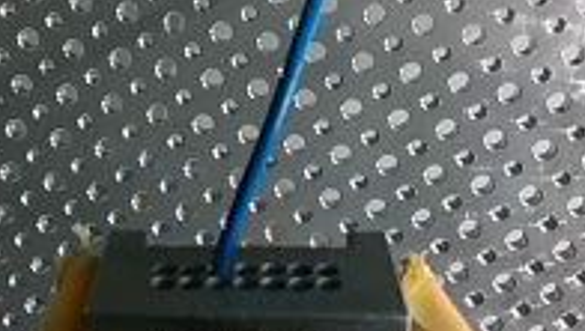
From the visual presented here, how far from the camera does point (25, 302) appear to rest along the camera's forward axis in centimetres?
40.4

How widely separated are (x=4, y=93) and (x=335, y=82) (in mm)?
142

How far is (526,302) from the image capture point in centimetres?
39.5

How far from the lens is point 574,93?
0.372m

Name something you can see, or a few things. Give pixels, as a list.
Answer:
- connector (246, 299)
- blue cable (299, 61)

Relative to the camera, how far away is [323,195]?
1.277 feet

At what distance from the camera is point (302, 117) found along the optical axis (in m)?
0.378

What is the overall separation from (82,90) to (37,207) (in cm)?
5.7

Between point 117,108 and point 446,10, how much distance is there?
0.468 ft

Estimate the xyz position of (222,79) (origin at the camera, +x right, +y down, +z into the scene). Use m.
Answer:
(-0.029, -0.036, 0.375)

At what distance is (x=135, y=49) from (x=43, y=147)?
0.061 metres

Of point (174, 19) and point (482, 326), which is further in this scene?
point (482, 326)

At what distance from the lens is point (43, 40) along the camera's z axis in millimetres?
373

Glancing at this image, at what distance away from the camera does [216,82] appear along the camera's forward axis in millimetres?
377

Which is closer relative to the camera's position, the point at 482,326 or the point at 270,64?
the point at 270,64

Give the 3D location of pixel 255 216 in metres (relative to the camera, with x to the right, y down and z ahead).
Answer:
(-0.016, 0.022, 0.389)

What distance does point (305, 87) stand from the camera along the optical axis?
1.229ft
